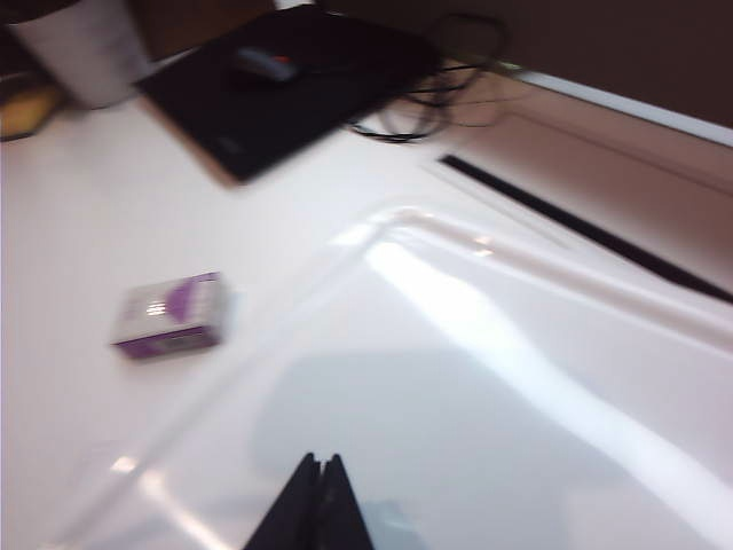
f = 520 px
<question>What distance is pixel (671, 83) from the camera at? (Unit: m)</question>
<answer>0.38 m</answer>
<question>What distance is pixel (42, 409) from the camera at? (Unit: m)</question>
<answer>0.37 m</answer>
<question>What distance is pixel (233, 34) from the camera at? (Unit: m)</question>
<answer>0.74 m</answer>
